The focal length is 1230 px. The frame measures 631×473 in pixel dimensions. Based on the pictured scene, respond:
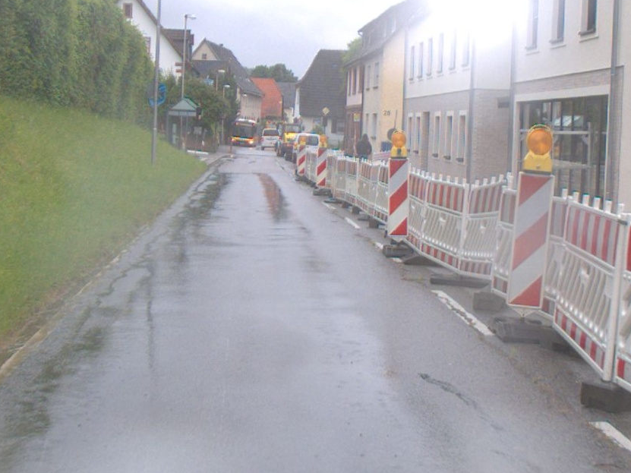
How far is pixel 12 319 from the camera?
9.30 metres

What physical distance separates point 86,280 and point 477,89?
83.7ft

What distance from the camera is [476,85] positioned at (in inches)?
1457

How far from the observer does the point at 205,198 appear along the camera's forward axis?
55.1ft

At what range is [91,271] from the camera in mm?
13847

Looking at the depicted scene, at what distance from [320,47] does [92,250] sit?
4811 mm

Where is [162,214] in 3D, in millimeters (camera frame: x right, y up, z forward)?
(-3028, 421, 24166)

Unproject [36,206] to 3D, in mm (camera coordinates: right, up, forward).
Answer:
(-3546, 355, 15527)

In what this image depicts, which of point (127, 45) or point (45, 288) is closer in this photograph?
point (45, 288)

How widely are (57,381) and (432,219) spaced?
334 inches

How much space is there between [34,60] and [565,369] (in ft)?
78.2

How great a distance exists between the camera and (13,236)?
41.7 ft

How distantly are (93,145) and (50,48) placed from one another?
16.4 feet

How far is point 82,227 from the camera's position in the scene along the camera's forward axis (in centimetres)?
1413

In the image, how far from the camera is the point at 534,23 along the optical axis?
30.2 meters

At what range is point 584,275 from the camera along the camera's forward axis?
9844 millimetres

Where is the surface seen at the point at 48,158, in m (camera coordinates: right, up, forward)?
(-4.46, 1.25, 20.38)

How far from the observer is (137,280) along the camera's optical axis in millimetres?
13129

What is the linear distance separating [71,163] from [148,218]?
205 cm
